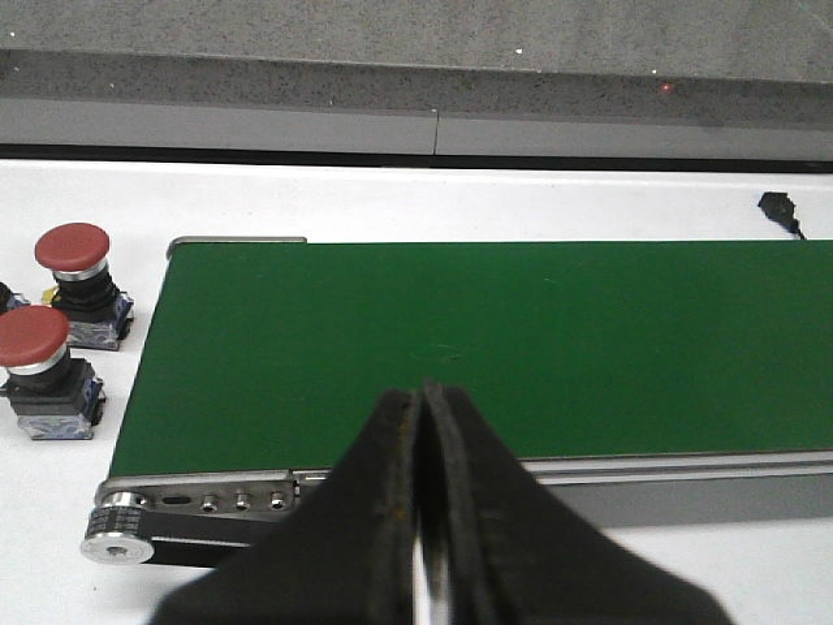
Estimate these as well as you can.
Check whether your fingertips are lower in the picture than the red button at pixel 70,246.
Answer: Yes.
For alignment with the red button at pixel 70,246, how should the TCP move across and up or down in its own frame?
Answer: Left 18.9 cm / down 3.4 cm.
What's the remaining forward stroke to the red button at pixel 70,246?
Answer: ~25.0 cm.
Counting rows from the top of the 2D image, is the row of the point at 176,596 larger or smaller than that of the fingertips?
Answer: Larger.
